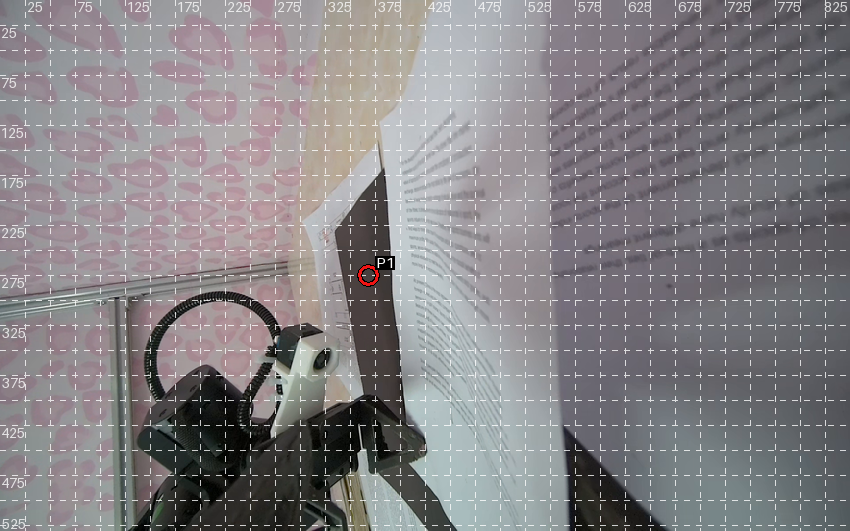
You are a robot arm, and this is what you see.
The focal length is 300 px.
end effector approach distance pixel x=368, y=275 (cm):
22
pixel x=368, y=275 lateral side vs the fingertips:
left
